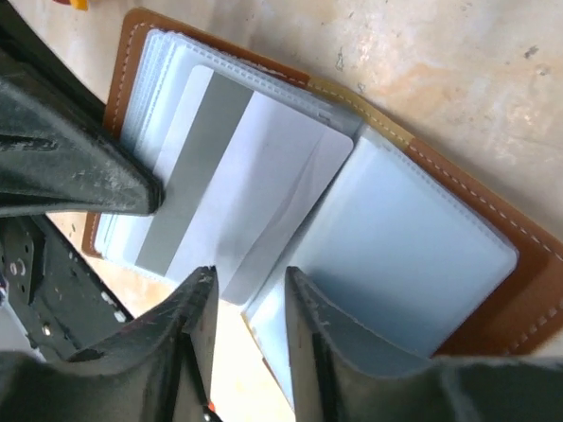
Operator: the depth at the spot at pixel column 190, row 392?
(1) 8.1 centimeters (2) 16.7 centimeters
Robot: 1
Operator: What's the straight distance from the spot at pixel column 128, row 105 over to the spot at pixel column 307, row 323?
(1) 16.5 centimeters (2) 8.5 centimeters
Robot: 2
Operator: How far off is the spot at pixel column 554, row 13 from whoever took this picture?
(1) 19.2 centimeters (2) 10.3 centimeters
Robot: 2
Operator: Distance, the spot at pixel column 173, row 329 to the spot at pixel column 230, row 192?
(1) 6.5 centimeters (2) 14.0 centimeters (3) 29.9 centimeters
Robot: 1
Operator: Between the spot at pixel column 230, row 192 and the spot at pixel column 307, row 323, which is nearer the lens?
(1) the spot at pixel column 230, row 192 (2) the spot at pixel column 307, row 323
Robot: 2
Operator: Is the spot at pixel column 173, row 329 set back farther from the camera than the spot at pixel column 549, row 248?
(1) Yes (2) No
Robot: 2
